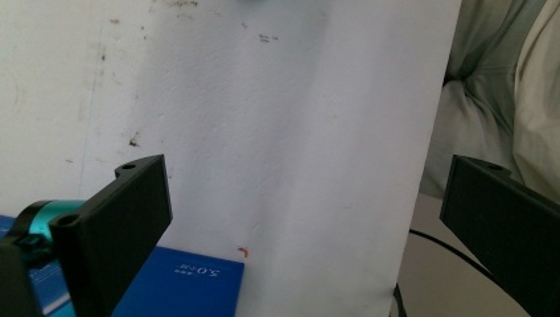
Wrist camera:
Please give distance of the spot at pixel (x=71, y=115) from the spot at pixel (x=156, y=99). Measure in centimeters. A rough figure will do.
7
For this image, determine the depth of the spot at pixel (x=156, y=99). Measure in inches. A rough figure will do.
10
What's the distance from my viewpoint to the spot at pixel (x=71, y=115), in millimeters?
245
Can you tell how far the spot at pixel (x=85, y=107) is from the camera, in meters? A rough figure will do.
0.24
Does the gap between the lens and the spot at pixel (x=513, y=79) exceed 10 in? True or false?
True.
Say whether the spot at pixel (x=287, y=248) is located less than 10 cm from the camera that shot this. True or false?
False.
